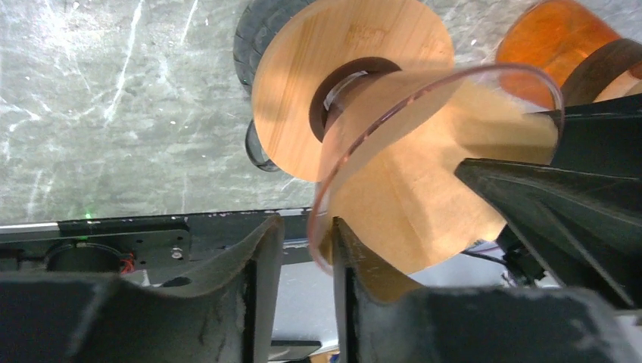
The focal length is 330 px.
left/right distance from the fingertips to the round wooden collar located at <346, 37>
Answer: 18 mm right
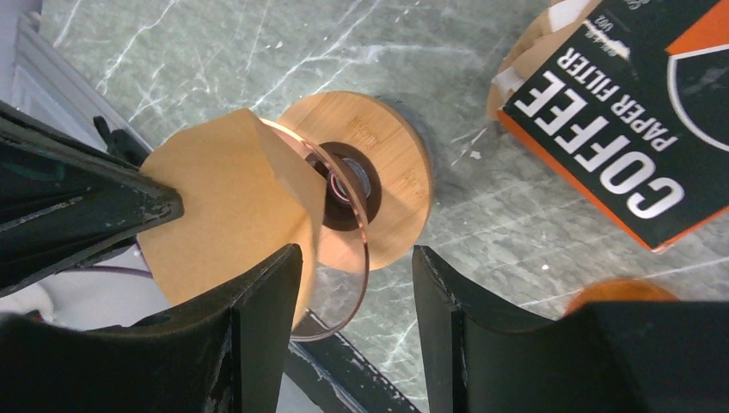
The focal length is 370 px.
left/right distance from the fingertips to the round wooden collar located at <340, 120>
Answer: 13 mm left
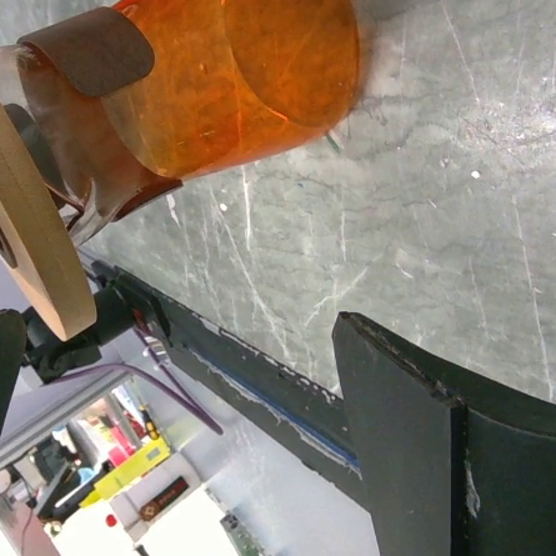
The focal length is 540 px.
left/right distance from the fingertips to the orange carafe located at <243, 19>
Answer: 20 mm right
